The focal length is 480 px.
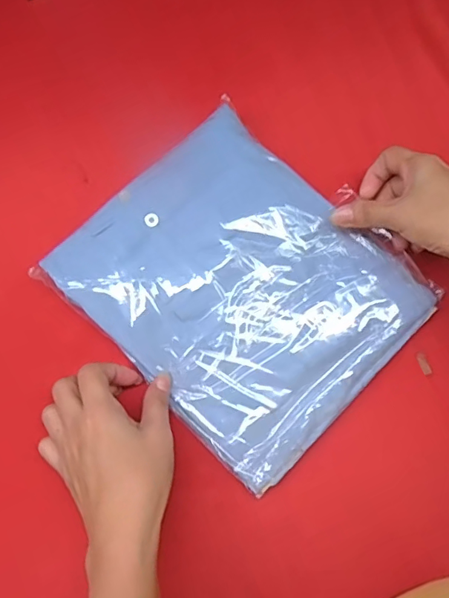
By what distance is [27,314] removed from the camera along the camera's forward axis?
415 mm

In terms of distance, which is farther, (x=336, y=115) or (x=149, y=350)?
(x=336, y=115)

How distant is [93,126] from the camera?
0.44 m

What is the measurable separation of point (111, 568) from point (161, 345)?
156 mm

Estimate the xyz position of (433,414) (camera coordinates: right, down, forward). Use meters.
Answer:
(0.168, 0.093, 0.373)

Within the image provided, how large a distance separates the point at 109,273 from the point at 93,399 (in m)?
0.10

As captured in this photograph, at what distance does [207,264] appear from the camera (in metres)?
0.37

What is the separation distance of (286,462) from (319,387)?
6.1cm

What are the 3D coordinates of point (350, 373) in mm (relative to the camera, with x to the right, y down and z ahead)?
(97, 57, 360)

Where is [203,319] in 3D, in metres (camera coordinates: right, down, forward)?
(-0.016, 0.016, 0.368)

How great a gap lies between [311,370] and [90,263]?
7.49 inches

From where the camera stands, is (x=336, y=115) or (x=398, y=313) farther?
(x=336, y=115)

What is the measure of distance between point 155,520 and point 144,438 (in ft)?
0.17

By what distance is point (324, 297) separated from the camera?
0.37 m

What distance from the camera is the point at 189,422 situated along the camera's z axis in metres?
0.37

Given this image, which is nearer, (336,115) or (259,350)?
(259,350)

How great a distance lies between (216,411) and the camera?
1.181ft

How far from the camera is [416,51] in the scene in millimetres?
446

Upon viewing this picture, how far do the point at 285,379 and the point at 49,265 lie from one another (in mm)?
204

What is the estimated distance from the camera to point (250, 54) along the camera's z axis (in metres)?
0.47

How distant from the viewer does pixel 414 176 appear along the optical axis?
1.132ft
